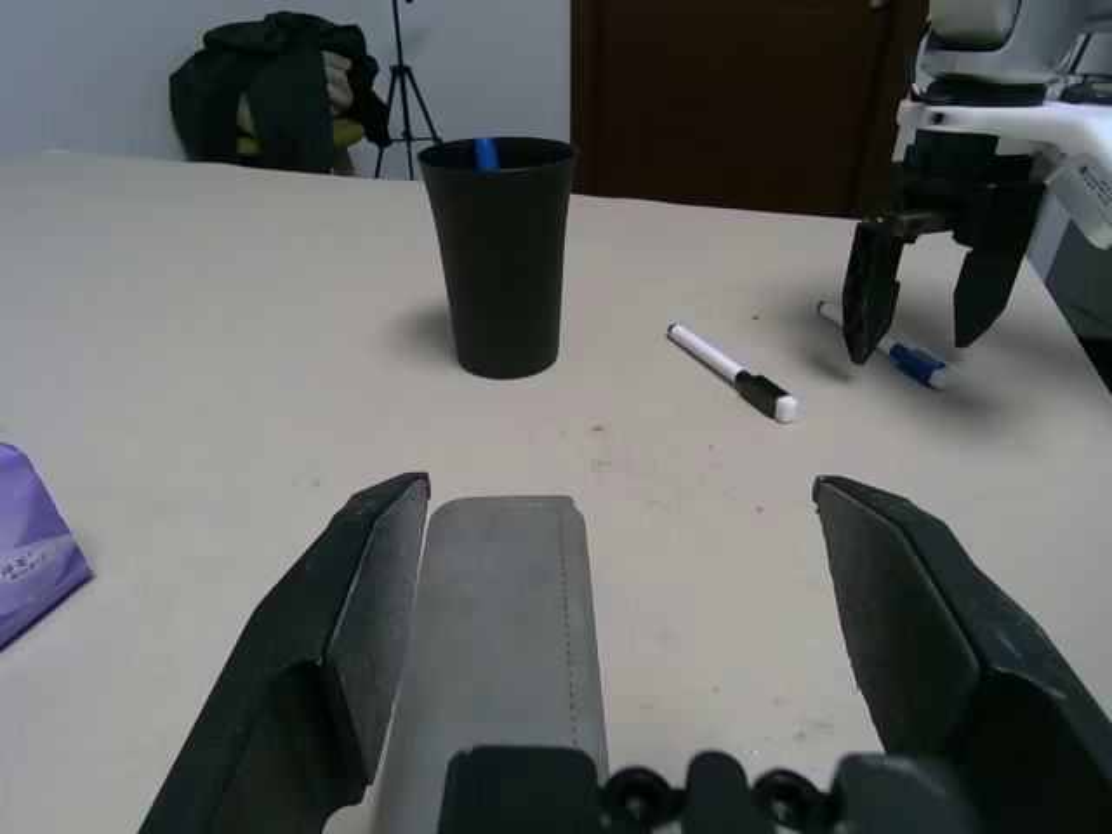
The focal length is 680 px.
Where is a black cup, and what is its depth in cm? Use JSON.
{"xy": [503, 252], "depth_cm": 33.5}
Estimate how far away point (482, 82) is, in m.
2.28
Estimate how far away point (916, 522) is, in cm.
9.3
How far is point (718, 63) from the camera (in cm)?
196.7
